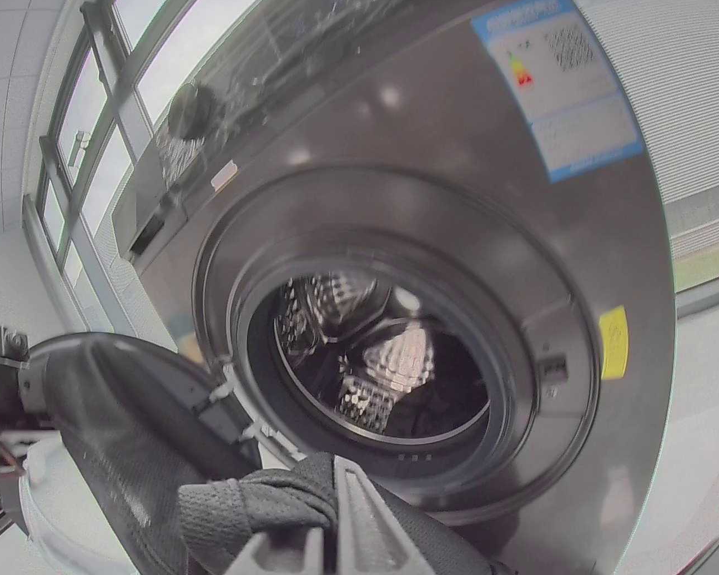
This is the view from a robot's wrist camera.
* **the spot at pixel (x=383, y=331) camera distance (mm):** 594
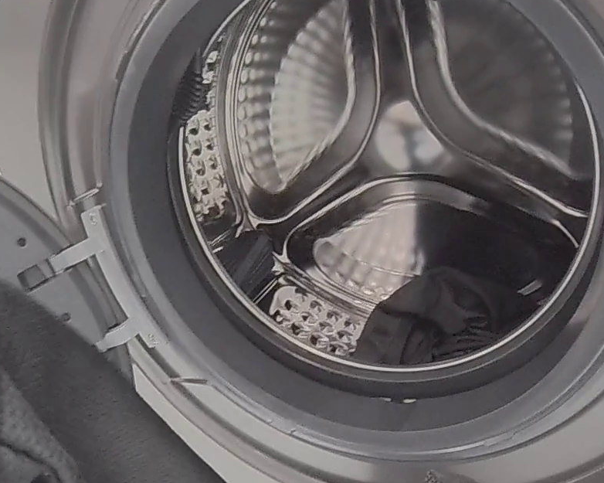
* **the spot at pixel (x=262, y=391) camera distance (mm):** 293
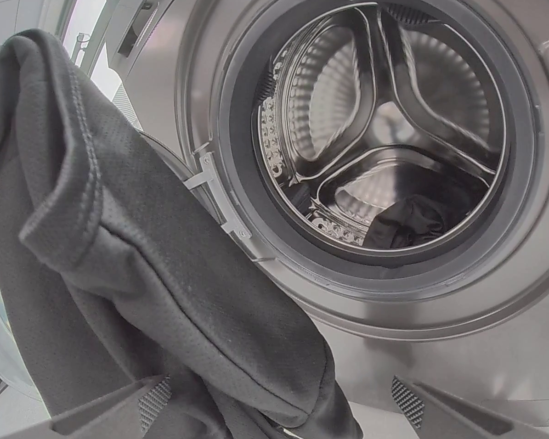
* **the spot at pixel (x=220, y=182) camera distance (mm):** 321
